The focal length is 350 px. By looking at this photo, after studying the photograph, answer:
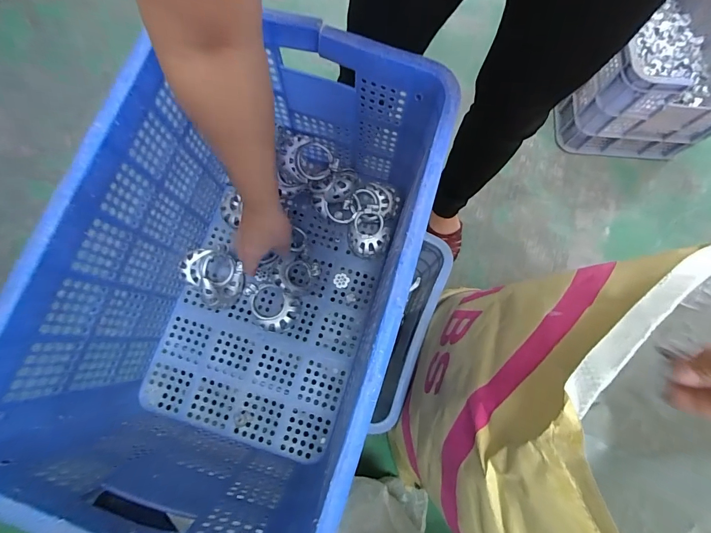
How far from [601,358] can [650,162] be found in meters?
1.085

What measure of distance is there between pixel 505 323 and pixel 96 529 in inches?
16.69

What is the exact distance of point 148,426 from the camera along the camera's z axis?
50.9 cm

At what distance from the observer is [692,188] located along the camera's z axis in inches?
37.76

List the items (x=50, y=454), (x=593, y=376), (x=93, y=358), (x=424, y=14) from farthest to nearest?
(x=424, y=14)
(x=93, y=358)
(x=50, y=454)
(x=593, y=376)

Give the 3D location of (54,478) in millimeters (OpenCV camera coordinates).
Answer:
(-287, 203, 333)

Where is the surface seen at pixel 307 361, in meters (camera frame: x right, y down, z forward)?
(-0.080, 0.158, 0.580)

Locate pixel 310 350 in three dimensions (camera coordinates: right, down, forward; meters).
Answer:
(-0.075, 0.140, 0.584)

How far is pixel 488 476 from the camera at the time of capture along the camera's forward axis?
0.942 ft

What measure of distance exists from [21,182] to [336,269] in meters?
0.916

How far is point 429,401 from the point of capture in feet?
1.456

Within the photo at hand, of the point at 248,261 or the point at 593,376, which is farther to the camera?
the point at 248,261

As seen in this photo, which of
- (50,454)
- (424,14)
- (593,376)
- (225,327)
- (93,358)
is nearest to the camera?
(593,376)

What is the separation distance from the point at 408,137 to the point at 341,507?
44.2 cm

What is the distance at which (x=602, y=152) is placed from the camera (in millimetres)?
1000

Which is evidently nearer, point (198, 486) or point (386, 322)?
point (386, 322)

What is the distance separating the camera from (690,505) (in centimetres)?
35.5

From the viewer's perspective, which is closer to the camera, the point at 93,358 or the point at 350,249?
the point at 93,358

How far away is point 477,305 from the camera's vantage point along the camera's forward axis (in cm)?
47.3

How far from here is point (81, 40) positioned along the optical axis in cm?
105.6

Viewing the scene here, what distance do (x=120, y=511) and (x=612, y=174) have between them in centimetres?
128.1

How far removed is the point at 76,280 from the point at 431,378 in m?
0.434

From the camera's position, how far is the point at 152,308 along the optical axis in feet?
1.749
